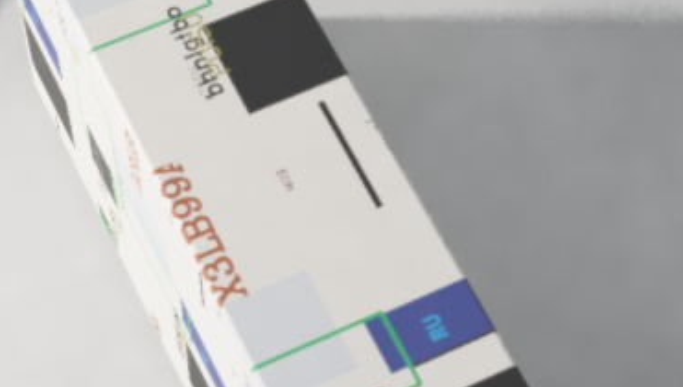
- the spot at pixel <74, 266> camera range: 47.8cm.
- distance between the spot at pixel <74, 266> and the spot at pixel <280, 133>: 10.0cm.
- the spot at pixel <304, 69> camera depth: 40.1cm.
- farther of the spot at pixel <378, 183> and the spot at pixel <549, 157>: The spot at pixel <549, 157>.
